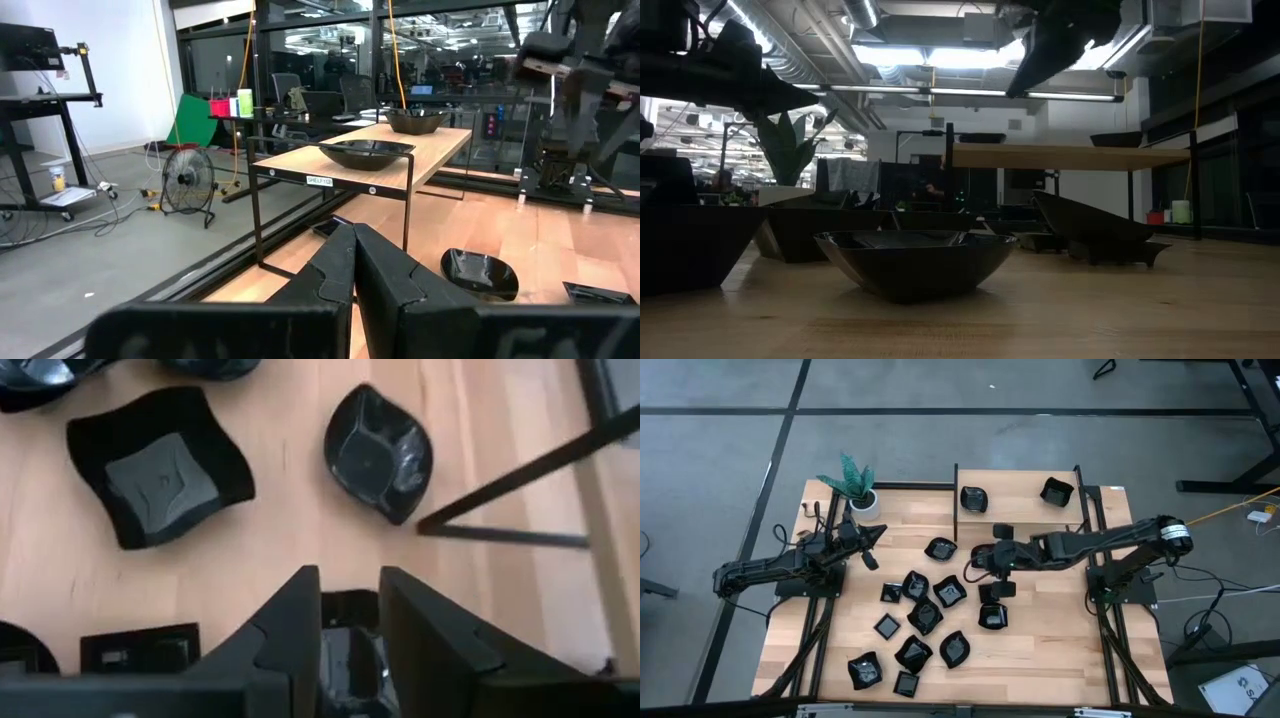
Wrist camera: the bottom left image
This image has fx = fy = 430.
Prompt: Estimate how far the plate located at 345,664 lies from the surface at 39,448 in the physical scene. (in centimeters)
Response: approximately 23.5cm

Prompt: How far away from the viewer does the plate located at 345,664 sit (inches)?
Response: approximately 10.7in

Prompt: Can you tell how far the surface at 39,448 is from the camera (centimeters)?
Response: approximately 26.0cm

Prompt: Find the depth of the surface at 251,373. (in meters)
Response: approximately 0.326m

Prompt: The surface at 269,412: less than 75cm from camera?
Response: yes

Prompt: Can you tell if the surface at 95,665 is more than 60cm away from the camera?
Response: no

